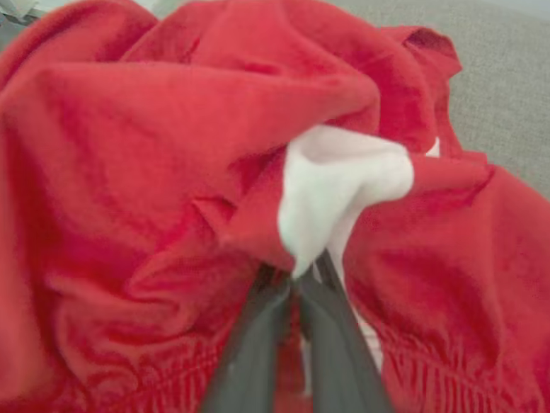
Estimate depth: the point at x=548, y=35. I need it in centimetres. ~19.7 centimetres
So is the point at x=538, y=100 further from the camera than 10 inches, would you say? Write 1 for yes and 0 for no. 0
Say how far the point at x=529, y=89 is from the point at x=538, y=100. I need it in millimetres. ~8 millimetres
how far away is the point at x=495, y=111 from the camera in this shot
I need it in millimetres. ~169 millimetres
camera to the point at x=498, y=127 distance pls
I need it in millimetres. ~165 millimetres
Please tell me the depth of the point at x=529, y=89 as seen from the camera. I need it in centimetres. ~17.5 centimetres
